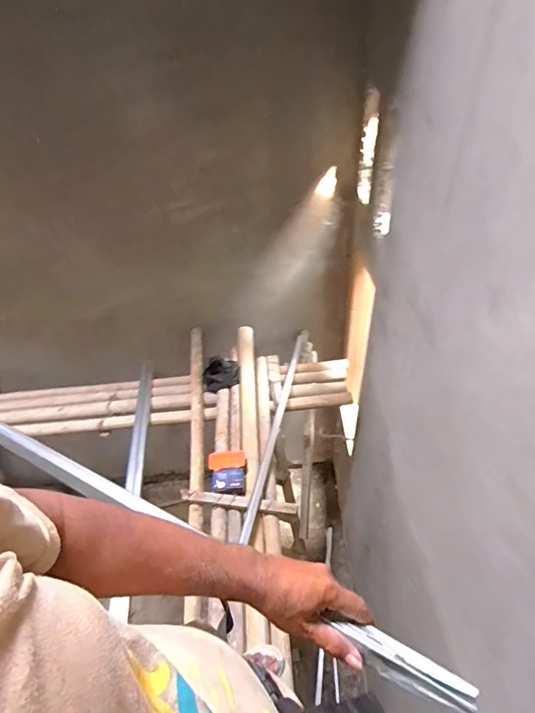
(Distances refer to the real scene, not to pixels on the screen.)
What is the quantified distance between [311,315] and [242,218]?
0.716 metres

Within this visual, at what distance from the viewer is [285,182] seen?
2.124 meters

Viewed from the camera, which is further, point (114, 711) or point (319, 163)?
point (319, 163)

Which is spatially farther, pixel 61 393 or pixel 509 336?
pixel 61 393

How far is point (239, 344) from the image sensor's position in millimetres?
2327

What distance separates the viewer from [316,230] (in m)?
2.222

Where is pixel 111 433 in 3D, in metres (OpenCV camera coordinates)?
(-0.815, 0.403, 2.179)

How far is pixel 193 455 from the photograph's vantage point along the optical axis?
182.0cm

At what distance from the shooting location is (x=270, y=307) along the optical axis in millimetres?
2612

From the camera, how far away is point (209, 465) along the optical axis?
5.653 feet

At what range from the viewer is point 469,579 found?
93.4 centimetres

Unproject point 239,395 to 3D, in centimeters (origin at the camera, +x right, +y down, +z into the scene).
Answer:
(-13.6, 19.2, 207.3)

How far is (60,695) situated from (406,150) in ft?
5.221

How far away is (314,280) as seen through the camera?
244.2 centimetres

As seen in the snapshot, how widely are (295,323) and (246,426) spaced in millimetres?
939

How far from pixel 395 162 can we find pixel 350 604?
4.884 feet

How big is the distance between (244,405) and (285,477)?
0.413 meters

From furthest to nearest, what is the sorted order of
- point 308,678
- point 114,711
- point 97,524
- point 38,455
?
1. point 308,678
2. point 38,455
3. point 97,524
4. point 114,711

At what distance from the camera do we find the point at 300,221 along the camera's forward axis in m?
2.215

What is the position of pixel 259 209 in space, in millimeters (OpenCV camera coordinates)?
(-42, -781, 2217)

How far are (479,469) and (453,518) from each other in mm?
212

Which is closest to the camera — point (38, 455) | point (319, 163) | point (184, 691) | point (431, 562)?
point (184, 691)

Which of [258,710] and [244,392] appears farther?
[244,392]
